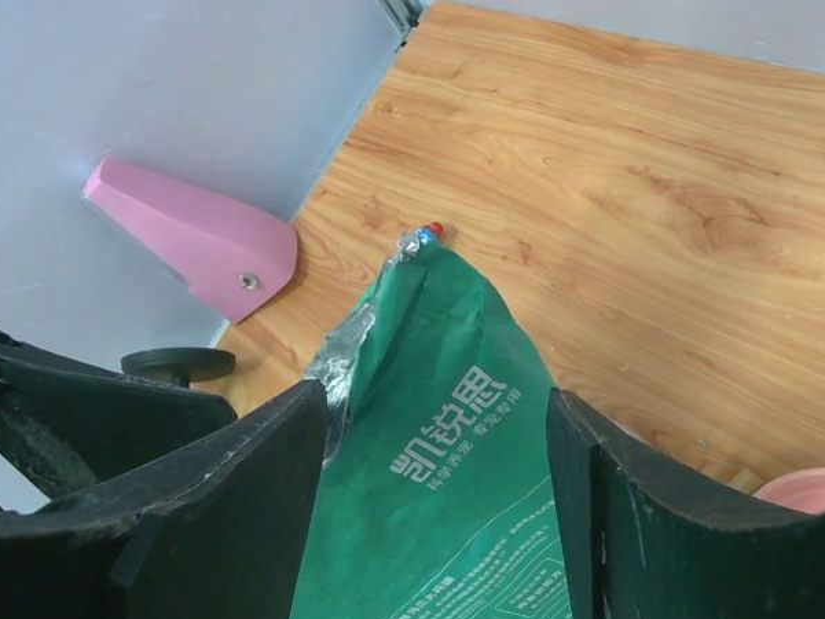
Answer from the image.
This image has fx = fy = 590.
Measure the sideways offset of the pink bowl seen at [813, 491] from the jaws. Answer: right by 23.3 cm
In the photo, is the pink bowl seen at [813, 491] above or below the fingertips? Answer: below
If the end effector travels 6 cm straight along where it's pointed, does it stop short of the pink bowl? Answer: yes
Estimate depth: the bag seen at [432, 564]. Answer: 17.5 cm
